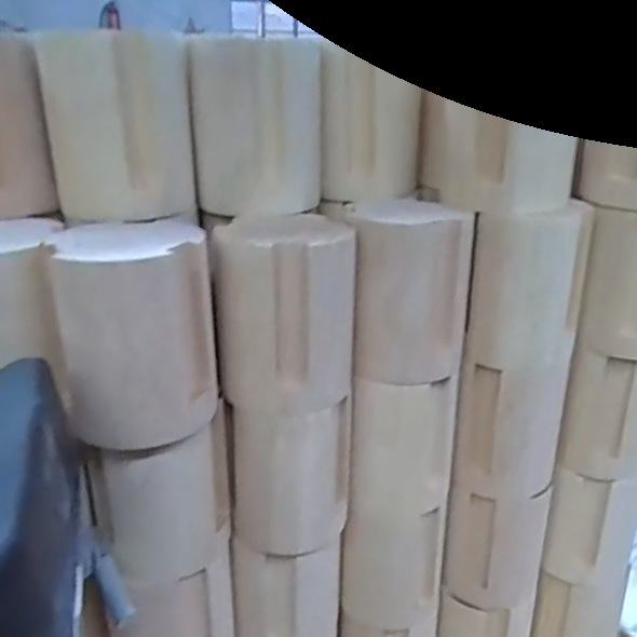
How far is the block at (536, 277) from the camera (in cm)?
40.2
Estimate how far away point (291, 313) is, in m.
0.338
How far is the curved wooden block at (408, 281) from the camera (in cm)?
39.2
